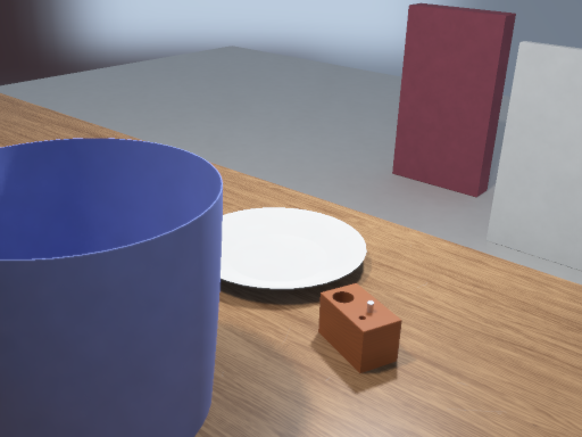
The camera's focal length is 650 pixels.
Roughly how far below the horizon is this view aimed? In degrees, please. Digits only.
25

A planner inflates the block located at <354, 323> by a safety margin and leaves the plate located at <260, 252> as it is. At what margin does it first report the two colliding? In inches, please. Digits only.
2.2

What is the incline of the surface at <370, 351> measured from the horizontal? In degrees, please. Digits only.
90

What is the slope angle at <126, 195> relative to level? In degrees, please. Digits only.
87

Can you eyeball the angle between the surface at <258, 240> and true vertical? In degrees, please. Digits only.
89

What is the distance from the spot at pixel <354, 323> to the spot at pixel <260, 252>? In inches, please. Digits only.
10.6

